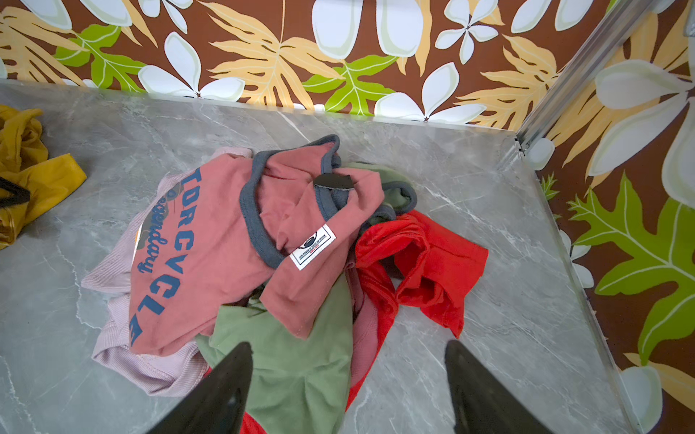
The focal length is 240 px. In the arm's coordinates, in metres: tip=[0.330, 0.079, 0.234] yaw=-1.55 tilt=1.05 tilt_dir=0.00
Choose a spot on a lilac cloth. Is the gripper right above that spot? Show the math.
Lilac cloth: pixel (170, 375)
Where the gripper would land: (337, 375)
Error right in the image ≈ -0.180 m
Error up in the image ≈ 0.001 m
Image right, in the arm's axes = (cos(yaw), sin(yaw)) = (cos(-1.55), sin(-1.55)) = (0.021, -1.000)
Image up, in the arm's axes = (-sin(yaw), cos(yaw)) = (1.000, 0.021)
Move = error right × image right + error up × image up = -0.180 × (0.021, -1.000) + 0.001 × (1.000, 0.021) = (-0.003, 0.180) m
Goal = tip + move = (0.330, 0.079) + (-0.003, 0.180) = (0.327, 0.259) m
Length of the move = √((-0.003)² + 0.180²) = 0.180 m
Lined up (within 0.02 m)? 0.180 ≥ 0.02, so no
